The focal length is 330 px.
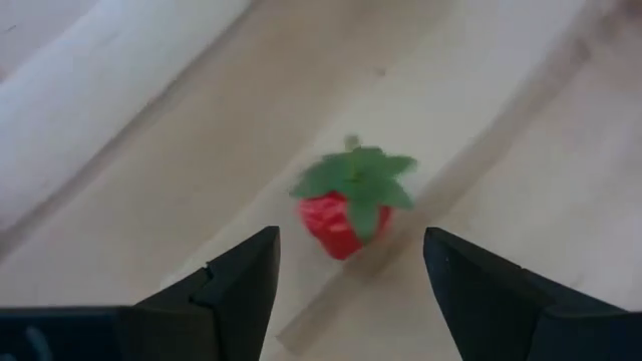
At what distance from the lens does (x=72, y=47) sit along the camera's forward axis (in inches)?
4.53

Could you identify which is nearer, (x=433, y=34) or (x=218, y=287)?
(x=218, y=287)

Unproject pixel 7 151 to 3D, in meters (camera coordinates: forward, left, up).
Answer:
(0.112, 0.110, 0.011)

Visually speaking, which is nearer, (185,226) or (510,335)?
(510,335)

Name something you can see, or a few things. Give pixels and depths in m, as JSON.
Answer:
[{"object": "green leafy cap", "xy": [361, 183], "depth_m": 0.110}]

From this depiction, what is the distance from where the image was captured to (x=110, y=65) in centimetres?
11.7

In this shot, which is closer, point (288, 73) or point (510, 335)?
point (510, 335)

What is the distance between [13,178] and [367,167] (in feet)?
0.406

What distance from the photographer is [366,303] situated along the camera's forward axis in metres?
0.128

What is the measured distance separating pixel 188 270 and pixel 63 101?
7.5cm

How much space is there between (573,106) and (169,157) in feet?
0.562

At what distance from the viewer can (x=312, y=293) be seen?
0.125m

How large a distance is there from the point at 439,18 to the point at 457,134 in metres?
0.049

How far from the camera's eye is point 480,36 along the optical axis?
137 mm

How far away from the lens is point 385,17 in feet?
0.432

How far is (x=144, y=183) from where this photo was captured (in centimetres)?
11.8

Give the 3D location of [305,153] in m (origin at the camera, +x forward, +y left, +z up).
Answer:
(0.126, 0.007, 0.012)

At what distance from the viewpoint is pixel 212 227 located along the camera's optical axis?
0.397 ft
